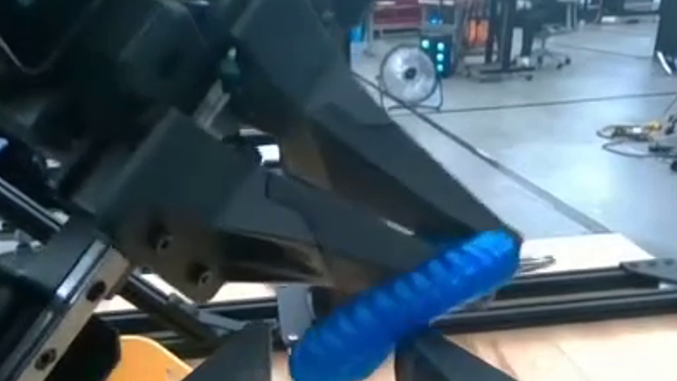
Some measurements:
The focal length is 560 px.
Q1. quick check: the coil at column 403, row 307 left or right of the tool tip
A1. right

